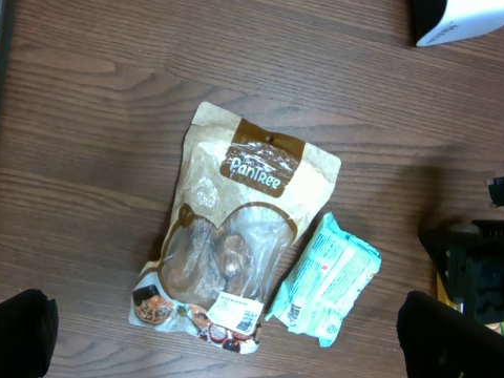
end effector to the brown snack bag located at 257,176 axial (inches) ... 9.4
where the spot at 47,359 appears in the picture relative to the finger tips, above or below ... below
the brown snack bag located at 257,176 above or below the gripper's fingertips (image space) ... above
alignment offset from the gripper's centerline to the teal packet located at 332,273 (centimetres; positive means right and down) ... (11.6, 15.2)
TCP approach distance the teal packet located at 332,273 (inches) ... 7.8
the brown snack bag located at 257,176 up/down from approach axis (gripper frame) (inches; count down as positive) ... 2.5
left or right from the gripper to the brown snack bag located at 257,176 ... right
